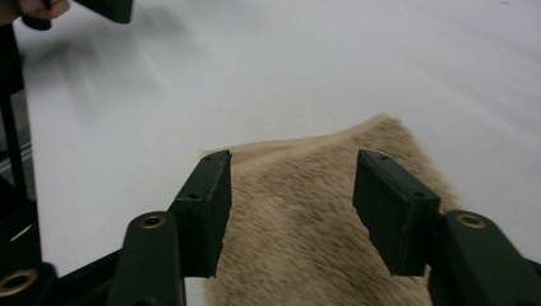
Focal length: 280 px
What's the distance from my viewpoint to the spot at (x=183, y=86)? Around 0.236 meters.
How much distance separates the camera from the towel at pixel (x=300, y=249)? About 0.138 meters from the camera.
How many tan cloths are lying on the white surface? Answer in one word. One
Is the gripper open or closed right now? The gripper is open.
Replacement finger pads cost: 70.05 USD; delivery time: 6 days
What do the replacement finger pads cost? 70.05 USD
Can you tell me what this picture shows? A black gripper is held over a fuzzy tan piece of cloth lying on a white surface, with part of a hand and something dark at the upper left.
